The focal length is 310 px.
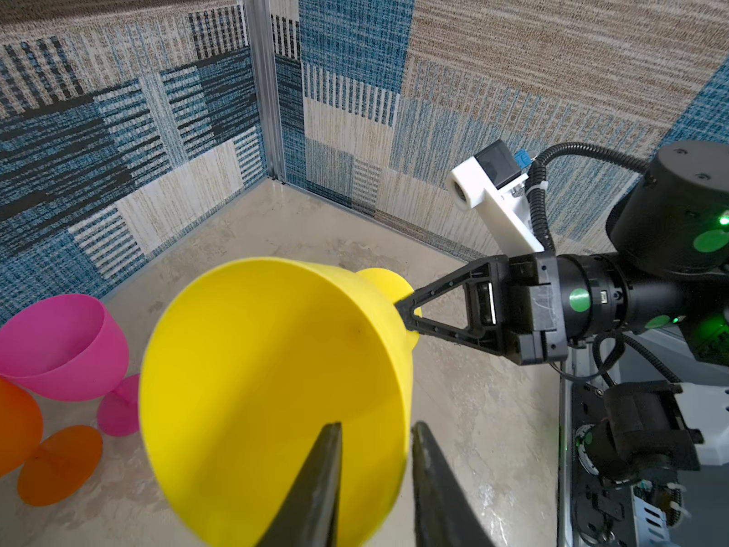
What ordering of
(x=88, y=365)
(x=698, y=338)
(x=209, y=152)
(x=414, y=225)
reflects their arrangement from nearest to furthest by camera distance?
(x=698, y=338)
(x=88, y=365)
(x=209, y=152)
(x=414, y=225)

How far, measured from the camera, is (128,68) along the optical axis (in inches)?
17.31

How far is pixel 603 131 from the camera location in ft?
1.44

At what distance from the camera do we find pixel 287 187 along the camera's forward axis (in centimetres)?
73.2

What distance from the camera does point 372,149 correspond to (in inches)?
24.90

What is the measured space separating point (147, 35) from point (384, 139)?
1.283 ft

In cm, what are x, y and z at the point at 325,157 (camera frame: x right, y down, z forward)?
(-8.7, -24.9, 69.9)

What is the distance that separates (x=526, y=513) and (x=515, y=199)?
37.8 centimetres

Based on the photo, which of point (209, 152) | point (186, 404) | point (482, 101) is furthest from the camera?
point (209, 152)

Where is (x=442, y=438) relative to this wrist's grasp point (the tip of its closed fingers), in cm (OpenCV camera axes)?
(10.5, 16.6, 33.0)

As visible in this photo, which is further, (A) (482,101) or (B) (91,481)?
(A) (482,101)

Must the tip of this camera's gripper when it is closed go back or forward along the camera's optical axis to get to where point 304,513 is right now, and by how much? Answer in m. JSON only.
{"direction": "back", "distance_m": 0.033}

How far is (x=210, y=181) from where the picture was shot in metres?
0.64

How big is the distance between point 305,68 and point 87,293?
0.52 m

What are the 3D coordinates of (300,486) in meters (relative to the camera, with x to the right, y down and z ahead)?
(-0.014, 0.045, 0.071)

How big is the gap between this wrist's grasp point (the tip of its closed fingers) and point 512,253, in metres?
0.19

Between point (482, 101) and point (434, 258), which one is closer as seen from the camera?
point (482, 101)

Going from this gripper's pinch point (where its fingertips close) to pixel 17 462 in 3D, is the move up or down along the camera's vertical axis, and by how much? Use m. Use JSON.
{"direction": "down", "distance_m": 0.110}

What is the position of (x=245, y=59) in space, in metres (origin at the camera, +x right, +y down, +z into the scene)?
(-0.229, -0.390, 0.595)

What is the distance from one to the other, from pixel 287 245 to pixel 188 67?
31.8cm

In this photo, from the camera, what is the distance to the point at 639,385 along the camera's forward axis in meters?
0.35

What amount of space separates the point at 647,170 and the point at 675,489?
478 millimetres

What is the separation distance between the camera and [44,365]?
316 mm

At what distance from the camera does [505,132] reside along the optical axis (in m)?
0.50

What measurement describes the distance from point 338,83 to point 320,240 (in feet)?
0.93

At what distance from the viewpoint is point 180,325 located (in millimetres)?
102

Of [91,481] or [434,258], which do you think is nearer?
[91,481]
